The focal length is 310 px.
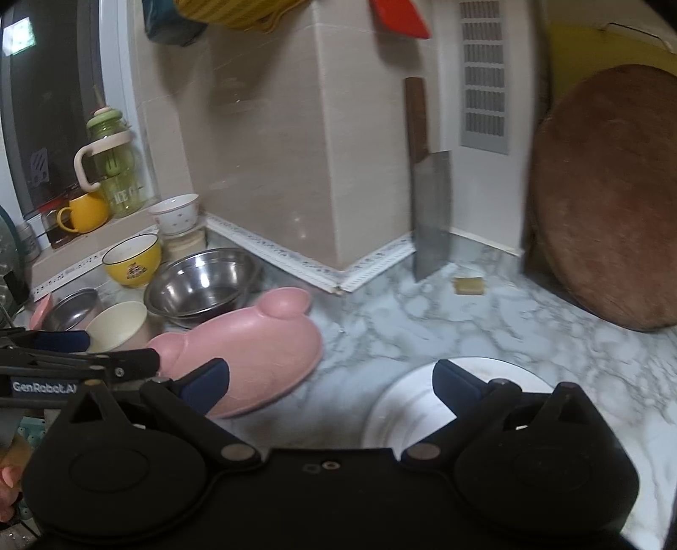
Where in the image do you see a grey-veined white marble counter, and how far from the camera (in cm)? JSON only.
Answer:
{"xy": [444, 322], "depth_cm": 39.8}

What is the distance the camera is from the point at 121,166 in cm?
54.0

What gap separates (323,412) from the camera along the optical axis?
0.301 metres

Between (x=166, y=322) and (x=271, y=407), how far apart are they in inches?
9.68

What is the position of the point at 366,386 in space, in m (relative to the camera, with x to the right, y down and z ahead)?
(0.037, 0.105, 0.325)

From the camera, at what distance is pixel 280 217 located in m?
0.426

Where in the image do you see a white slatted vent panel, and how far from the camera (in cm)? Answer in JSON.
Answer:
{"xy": [485, 81], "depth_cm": 33.6}

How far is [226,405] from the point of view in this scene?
0.307m

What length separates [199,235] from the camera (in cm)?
61.1

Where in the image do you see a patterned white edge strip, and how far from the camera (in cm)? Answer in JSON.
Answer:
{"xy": [296, 265], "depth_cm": 44.0}

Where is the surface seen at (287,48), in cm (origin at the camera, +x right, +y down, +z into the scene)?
(-4.8, -25.6, 26.6)

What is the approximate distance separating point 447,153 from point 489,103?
0.344ft

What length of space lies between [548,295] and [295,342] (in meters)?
0.392

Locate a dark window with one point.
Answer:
(47,102)

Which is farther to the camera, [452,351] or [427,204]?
[427,204]

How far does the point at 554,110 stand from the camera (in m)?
0.272

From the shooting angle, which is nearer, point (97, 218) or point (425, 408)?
point (425, 408)

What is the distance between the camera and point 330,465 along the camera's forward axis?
0.181ft

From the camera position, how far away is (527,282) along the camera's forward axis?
450mm

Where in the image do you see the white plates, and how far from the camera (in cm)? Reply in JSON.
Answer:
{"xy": [406, 406], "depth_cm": 27.1}

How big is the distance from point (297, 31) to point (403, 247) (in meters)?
0.321
